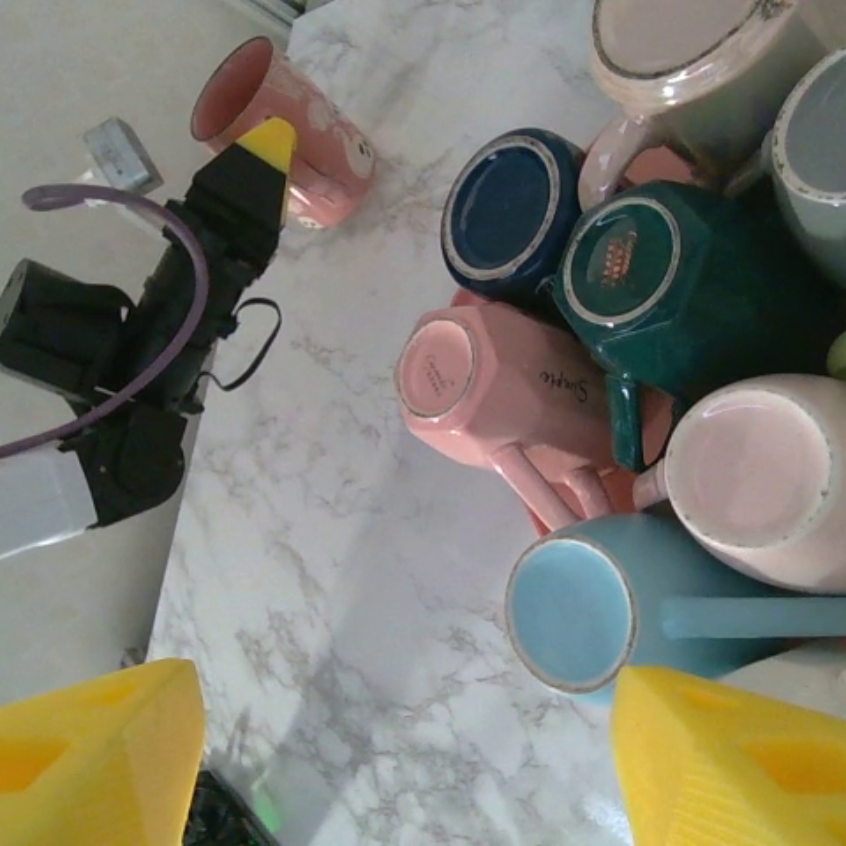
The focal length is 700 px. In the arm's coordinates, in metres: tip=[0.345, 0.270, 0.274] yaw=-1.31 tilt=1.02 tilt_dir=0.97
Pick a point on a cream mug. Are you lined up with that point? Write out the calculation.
Cream mug: pixel (804, 480)
Spot straight below the gripper: (832, 657)
Offset right in the image ≈ 0.008 m (measured in the arm's xy plane; from this camera angle, the point appears left of the landing spot)
Offset up in the image ≈ 0.050 m
Image right, in the arm's axes = (cos(yaw), sin(yaw)) = (cos(-1.31), sin(-1.31)) = (0.258, -0.966)
Image up, in the arm's axes = (-sin(yaw), cos(yaw)) = (0.966, 0.258)
Move = offset right × image right + offset up × image up = 0.008 × (0.258, -0.966) + 0.050 × (0.966, 0.258) = (0.050, 0.005) m
Goal = tip + move = (0.345, 0.270) + (0.050, 0.005) = (0.395, 0.275) m
Length of the move = √(0.050² + 0.005²) = 0.050 m
Lined up (within 0.02 m)? 0.050 ≥ 0.02, so no
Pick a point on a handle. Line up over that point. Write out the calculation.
Handle: pixel (691, 617)
Spot straight below the gripper: (832, 657)
Offset right in the image ≈ -0.037 m
Offset up in the image ≈ 0.011 m
Image right, in the arm's axes = (cos(yaw), sin(yaw)) = (cos(-1.31), sin(-1.31)) = (0.258, -0.966)
Image up, in the arm's axes = (-sin(yaw), cos(yaw)) = (0.966, 0.258)
Move = offset right × image right + offset up × image up = -0.037 × (0.258, -0.966) + 0.011 × (0.966, 0.258) = (0.001, 0.039) m
Goal = tip + move = (0.345, 0.270) + (0.001, 0.039) = (0.346, 0.309) m
Length of the move = √(0.001² + 0.039²) = 0.039 m
Lined up before the move (within 0.02 m)? 0.039 ≥ 0.02, so no
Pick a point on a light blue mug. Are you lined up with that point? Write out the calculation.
Light blue mug: pixel (617, 591)
Spot straight below the gripper: (832, 657)
Offset right in the image ≈ -0.056 m
Offset up in the image ≈ 0.020 m
Image right, in the arm's axes = (cos(yaw), sin(yaw)) = (cos(-1.31), sin(-1.31)) = (0.258, -0.966)
Image up, in the arm's axes = (-sin(yaw), cos(yaw)) = (0.966, 0.258)
Move = offset right × image right + offset up × image up = -0.056 × (0.258, -0.966) + 0.020 × (0.966, 0.258) = (0.005, 0.059) m
Goal = tip + move = (0.345, 0.270) + (0.005, 0.059) = (0.350, 0.329) m
Length of the move = √(0.005² + 0.059²) = 0.059 m
Lined up (within 0.02 m)? 0.059 ≥ 0.02, so no
